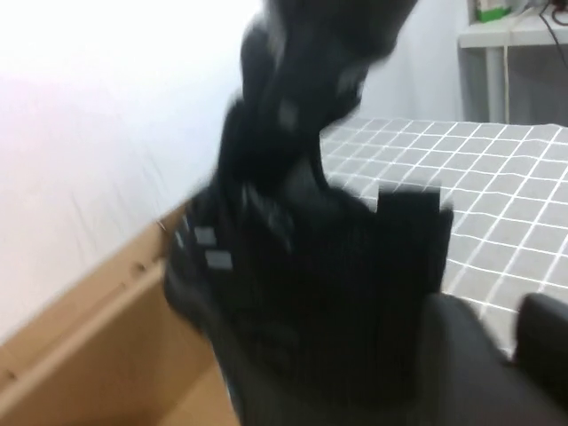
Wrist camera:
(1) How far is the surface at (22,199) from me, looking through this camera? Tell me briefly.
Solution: The camera is 59.2 cm from the surface at (22,199).
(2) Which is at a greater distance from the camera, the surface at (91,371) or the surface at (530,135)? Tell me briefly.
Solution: That would be the surface at (530,135).
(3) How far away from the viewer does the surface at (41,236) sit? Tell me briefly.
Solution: The depth is 61.5 cm.
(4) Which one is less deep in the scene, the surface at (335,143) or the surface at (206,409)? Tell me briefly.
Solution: The surface at (206,409) is nearer the lens.
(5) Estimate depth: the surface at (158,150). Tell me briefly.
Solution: The surface at (158,150) sits about 71.3 cm away.
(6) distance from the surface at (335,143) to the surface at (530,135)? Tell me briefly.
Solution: That's roughly 31.1 cm.
